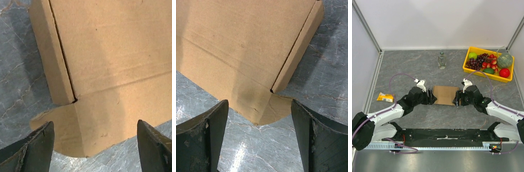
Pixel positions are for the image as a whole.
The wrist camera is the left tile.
**What's the remaining forward stroke to the box seen at <125, 64>?**
2.3 inches

**To get my fingers lined up with the box seen at <125, 64>, which way and how far do I move sideways?**
1.1 inches to the right

